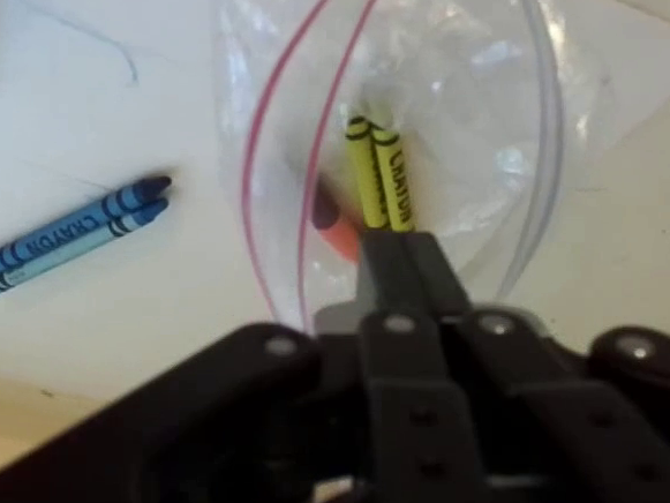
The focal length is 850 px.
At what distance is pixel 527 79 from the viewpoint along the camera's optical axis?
241 mm

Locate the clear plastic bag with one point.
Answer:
[454, 58]

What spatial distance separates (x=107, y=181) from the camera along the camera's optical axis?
0.891ft

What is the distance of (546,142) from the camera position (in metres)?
0.263

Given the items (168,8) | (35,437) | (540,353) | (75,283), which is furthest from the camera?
(35,437)

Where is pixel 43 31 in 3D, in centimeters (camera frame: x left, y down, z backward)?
(8.0, -6.0, -22.1)

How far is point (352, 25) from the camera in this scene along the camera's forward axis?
0.734 ft

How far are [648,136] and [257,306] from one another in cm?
15.3

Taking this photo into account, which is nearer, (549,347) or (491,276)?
(549,347)

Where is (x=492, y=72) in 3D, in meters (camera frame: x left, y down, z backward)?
(-0.043, -0.050, -0.239)

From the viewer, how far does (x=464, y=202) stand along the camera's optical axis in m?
0.285

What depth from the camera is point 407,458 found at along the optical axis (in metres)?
0.093

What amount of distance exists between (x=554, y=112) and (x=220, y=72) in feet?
0.320

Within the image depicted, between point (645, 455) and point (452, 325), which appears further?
point (452, 325)

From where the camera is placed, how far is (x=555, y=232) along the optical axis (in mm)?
299

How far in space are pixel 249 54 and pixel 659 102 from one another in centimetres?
11.7

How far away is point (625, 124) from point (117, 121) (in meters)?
0.150

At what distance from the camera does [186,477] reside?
100 millimetres
